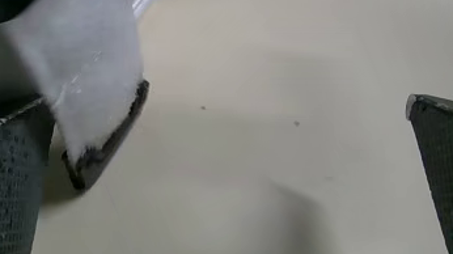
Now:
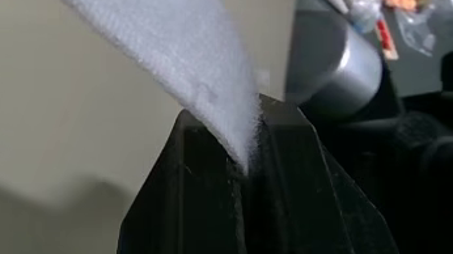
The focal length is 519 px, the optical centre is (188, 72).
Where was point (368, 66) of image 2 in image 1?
out of view
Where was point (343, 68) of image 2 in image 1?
out of view
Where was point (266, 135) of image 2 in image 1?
on the gripper
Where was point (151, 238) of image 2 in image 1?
on the gripper
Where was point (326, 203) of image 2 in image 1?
on the gripper
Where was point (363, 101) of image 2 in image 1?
out of view
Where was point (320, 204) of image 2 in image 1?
on the gripper
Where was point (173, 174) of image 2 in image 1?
on the gripper
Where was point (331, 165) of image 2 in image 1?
on the gripper
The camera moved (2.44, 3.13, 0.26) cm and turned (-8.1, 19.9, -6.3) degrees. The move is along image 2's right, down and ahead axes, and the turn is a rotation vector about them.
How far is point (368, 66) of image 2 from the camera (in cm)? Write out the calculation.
Same point in image 1: out of view, so can't triangulate
Depth ≈ 33.8 cm
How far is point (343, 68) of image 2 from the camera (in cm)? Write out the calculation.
Same point in image 1: out of view, so can't triangulate
Depth ≈ 32.2 cm
